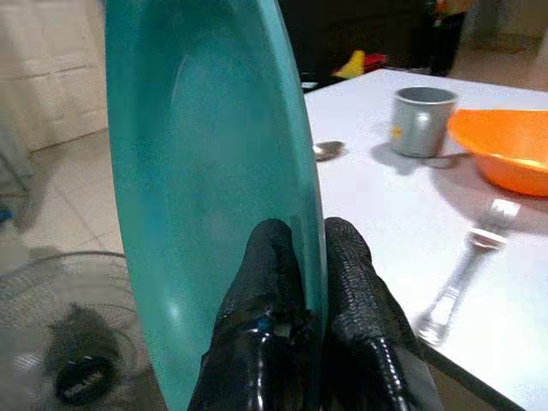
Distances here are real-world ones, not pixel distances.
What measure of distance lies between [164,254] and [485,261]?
0.277 metres

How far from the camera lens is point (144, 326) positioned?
0.196 metres

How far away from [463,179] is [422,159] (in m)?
0.064

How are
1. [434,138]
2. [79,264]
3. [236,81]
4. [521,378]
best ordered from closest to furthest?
[236,81] → [521,378] → [434,138] → [79,264]

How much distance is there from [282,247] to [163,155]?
5.31 inches

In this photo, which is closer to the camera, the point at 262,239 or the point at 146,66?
the point at 262,239

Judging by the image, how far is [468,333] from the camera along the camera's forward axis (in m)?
0.255

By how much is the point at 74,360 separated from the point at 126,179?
550 mm

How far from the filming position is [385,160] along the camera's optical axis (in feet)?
1.580

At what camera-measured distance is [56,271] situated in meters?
0.589

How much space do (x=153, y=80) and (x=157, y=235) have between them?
87 millimetres

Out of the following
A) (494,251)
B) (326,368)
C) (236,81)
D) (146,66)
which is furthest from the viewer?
(494,251)

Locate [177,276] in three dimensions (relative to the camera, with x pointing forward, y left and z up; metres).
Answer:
(0.197, 0.056, -0.042)

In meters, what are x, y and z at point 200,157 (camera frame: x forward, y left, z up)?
(0.152, 0.033, 0.020)

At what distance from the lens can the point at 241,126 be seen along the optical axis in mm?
118

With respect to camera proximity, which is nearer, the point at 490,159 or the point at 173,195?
the point at 173,195

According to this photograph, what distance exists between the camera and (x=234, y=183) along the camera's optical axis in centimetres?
12.9

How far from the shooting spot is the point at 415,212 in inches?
15.13

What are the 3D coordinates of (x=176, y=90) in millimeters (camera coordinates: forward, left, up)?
(164, 47, 54)

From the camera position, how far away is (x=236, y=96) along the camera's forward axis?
11.7 cm

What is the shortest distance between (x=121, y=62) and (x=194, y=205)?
80 mm

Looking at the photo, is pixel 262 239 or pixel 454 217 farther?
pixel 454 217

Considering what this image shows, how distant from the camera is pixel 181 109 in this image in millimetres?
163
